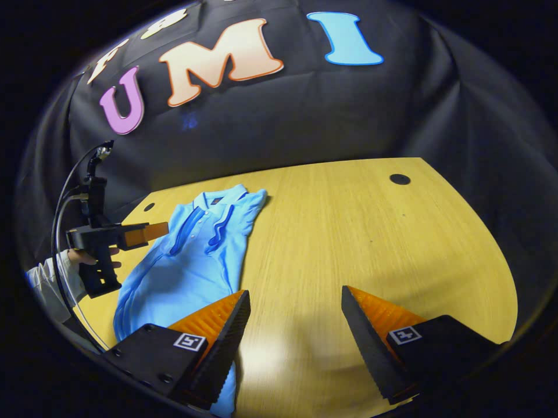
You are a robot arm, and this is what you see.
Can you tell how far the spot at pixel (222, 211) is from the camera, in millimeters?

~418 millimeters

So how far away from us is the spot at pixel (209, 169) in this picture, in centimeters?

~60.6 centimeters

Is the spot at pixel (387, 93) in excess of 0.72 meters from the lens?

nope

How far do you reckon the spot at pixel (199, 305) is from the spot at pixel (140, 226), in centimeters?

~17.0 centimeters

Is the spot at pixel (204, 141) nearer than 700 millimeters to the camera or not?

yep

